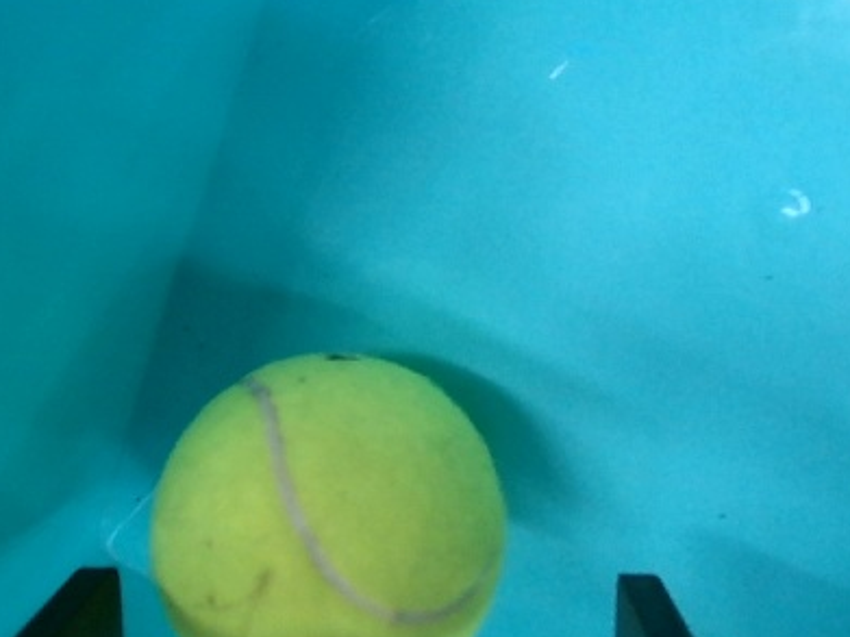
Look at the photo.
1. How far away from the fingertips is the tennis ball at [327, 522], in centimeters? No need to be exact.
around 3 cm
